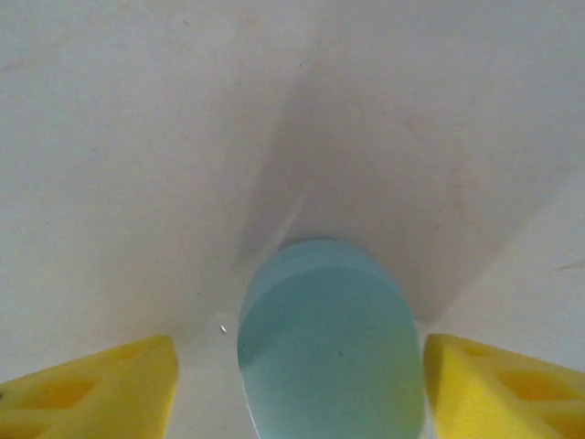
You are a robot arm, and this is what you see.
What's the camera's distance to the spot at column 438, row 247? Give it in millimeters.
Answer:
That's 99 mm.
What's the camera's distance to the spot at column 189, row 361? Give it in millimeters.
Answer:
That's 104 mm.
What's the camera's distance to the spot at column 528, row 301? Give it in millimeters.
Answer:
That's 105 mm.
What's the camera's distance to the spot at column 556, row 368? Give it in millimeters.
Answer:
That's 68 mm.
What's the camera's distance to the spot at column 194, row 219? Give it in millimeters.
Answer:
That's 93 mm.
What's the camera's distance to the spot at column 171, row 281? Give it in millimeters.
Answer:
That's 97 mm.
